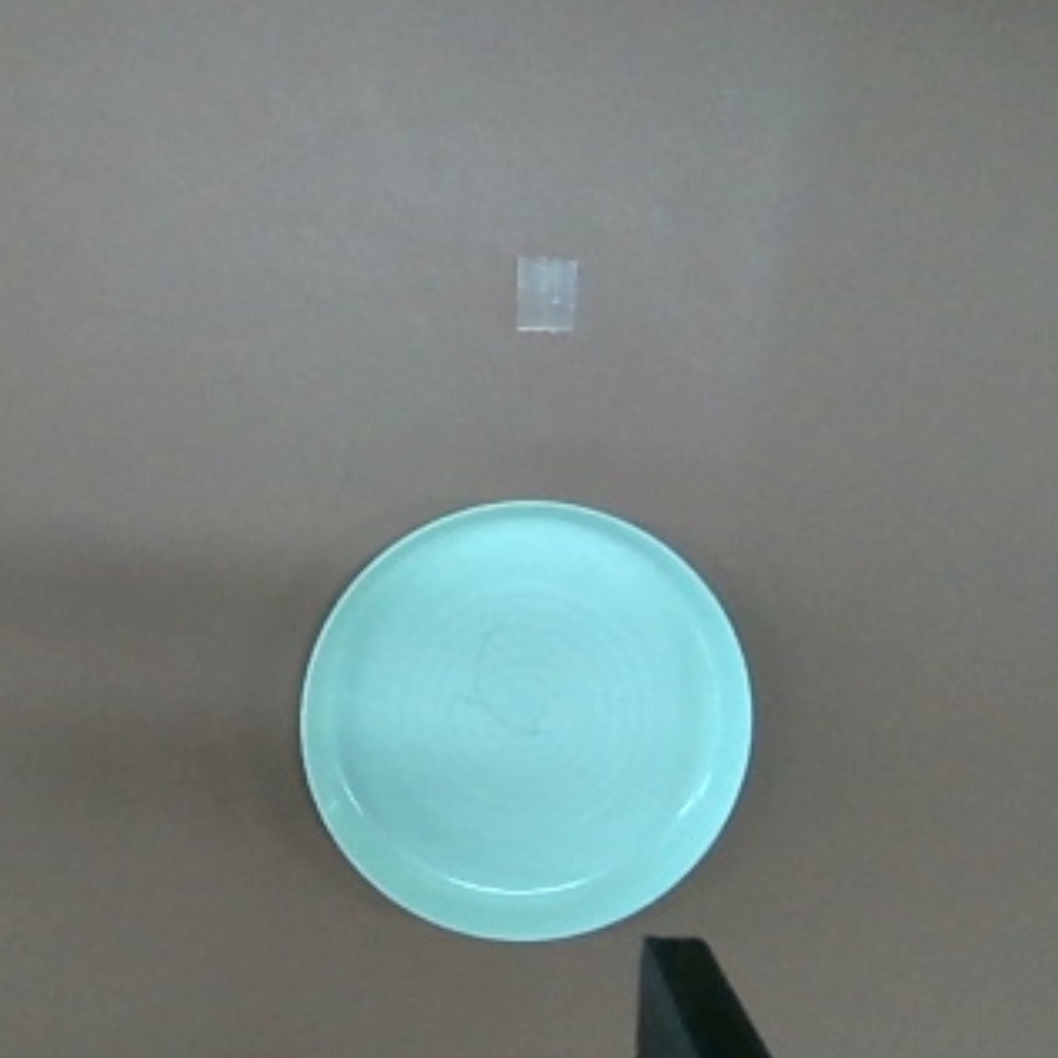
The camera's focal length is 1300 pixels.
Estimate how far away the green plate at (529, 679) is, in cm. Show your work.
True span ≈ 18.3 cm
Opposite edges: (302, 720), (749, 720)
Apparent span = 749 - 302 = 447 px
Distance from the camera = focal length · true span / apparent span = 1300 · 18.3 / 447 = 53.2 cm
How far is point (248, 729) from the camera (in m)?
0.54
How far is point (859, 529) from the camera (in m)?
0.53
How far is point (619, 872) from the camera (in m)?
0.54
